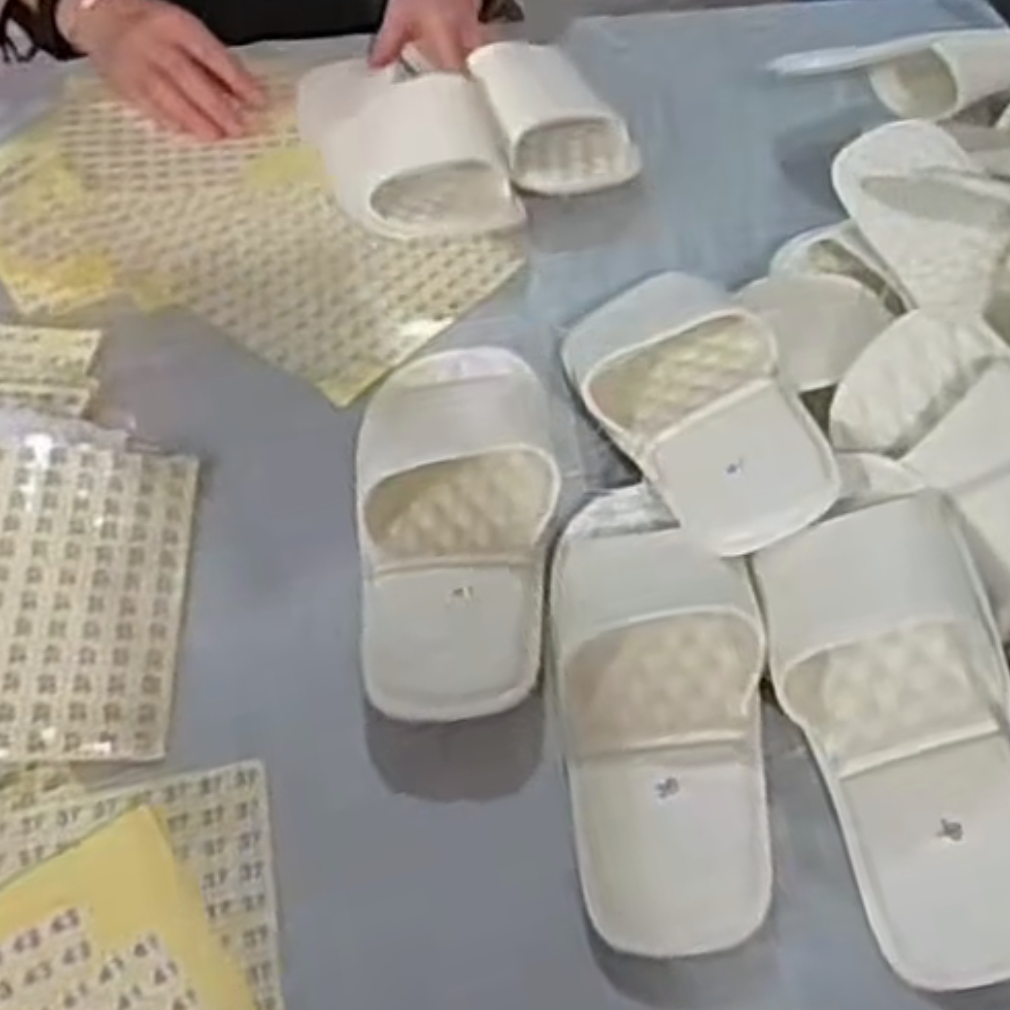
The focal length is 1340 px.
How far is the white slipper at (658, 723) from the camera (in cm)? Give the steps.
Opposite edges: (644, 484), (658, 958)
Actual size across the line of sight ≈ 21.1 cm
Size in the image = √((658 − 644)² + (958 − 484)²) = 474 px
Distance = focal length × actual size ÷ size in the image = 1340 × 21.1 ÷ 474 = 59.6 cm
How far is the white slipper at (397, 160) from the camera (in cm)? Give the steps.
Opposite edges: (300, 135), (499, 135)
Actual size across the line of sight ≈ 13.3 cm
Size in the image = 499 − 300 = 199 px
Distance = focal length × actual size ÷ size in the image = 1340 × 13.3 ÷ 199 = 89.6 cm
